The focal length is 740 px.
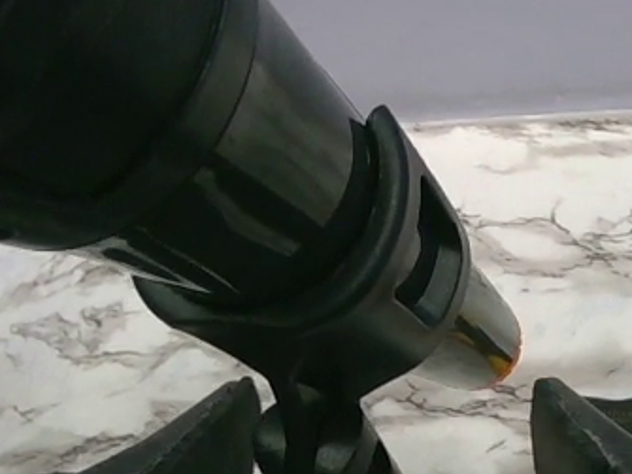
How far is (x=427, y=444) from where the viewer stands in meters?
0.309

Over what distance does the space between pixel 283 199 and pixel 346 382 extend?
0.045m

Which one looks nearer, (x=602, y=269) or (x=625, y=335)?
(x=625, y=335)

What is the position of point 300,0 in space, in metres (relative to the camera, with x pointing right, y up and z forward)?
(-0.008, 0.142, 0.467)

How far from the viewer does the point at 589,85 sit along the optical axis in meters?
0.450

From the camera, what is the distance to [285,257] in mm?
93

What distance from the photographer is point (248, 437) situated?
13.0 cm

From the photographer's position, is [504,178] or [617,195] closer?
[617,195]

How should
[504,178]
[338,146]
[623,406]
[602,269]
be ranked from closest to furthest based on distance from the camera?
1. [338,146]
2. [623,406]
3. [602,269]
4. [504,178]

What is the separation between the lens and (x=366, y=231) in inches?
3.94

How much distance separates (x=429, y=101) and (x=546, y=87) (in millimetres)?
76

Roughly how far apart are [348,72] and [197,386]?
231 millimetres

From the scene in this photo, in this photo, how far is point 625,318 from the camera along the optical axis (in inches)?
12.90

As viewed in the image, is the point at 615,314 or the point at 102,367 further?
the point at 102,367

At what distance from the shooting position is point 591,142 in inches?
16.73

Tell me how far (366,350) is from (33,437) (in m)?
0.308

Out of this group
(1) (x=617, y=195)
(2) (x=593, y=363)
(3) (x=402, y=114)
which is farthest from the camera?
(3) (x=402, y=114)

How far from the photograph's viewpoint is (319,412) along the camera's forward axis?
0.402 ft

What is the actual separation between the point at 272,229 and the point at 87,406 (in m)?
0.320

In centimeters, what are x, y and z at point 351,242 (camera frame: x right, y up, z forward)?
(0.5, -0.1, 9.9)

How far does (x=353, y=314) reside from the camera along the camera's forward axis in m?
0.100

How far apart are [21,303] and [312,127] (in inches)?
15.86

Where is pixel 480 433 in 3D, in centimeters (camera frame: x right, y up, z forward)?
(7.0, -8.4, 30.5)
